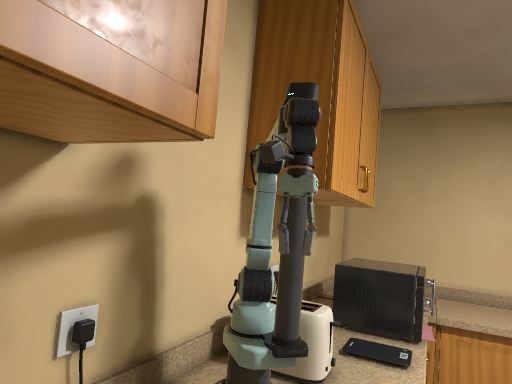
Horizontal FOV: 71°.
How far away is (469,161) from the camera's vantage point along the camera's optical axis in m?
2.464

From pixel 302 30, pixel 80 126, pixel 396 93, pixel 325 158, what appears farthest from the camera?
pixel 396 93

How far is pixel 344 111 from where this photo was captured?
1279 millimetres

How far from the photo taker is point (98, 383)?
0.735 metres

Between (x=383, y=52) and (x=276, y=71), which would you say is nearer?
(x=276, y=71)

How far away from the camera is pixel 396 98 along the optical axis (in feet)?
8.228

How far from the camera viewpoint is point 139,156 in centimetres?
82.8

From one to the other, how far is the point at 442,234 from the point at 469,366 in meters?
0.890

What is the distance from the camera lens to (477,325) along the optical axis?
183.4 cm

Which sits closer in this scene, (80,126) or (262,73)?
(80,126)

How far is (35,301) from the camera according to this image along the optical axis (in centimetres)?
62.4

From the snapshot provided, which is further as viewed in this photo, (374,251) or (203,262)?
(374,251)

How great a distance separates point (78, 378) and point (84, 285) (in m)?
0.183

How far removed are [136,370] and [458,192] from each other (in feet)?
7.807

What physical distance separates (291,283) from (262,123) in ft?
2.255

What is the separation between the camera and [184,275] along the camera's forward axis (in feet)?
3.284

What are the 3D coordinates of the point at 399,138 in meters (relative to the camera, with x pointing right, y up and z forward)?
(1.067, 0.398, 2.677)

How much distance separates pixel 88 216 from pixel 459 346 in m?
1.993

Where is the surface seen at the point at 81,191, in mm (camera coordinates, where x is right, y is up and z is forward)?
(-337, 1, 696)

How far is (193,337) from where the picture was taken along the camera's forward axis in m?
1.053

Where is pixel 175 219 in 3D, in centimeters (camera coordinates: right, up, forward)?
(-21.4, -7.3, 95.5)

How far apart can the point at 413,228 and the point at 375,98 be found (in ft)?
3.683

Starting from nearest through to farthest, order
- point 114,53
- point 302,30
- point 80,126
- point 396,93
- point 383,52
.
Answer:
point 114,53
point 80,126
point 302,30
point 383,52
point 396,93
